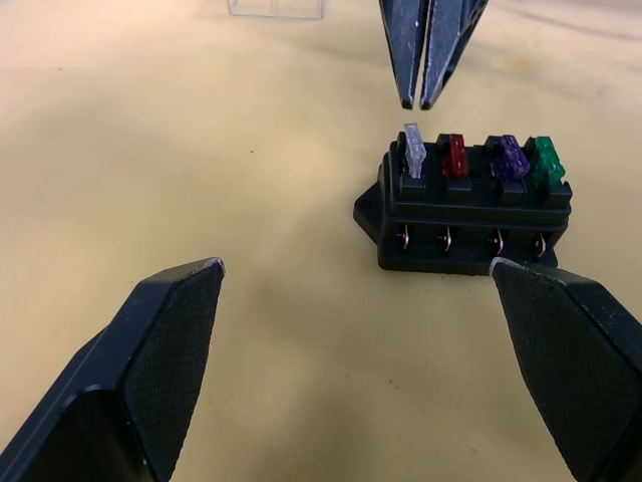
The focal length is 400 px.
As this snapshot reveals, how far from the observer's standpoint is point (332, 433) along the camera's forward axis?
104 millimetres

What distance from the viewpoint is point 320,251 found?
0.148 meters

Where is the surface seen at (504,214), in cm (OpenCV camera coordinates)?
(6.1, -0.9, 13.1)

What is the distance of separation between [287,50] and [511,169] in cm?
16.5

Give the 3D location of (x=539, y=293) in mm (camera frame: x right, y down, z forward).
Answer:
(45, 11, 82)

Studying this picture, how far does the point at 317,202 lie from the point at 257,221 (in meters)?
0.026

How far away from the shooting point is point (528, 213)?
130 mm

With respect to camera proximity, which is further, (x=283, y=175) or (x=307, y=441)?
(x=283, y=175)

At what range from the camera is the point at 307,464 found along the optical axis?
98mm

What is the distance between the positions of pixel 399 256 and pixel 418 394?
0.046 m

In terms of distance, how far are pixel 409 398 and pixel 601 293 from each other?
0.059m

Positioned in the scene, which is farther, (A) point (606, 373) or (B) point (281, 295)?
(B) point (281, 295)

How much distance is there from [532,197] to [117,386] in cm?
13.0

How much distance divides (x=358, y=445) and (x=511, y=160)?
0.100 m

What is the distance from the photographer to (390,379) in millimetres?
115

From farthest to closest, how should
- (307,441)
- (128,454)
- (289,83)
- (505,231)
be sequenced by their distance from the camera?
(289,83)
(505,231)
(307,441)
(128,454)

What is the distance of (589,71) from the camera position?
230mm

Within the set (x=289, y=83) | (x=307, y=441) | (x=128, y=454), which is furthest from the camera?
(x=289, y=83)

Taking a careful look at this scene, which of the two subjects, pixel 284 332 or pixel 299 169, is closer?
pixel 284 332

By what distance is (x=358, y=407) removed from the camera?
0.109m

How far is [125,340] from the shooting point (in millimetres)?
61

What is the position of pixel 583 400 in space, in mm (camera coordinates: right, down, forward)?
(45, 28, 67)

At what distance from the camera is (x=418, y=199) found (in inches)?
5.11
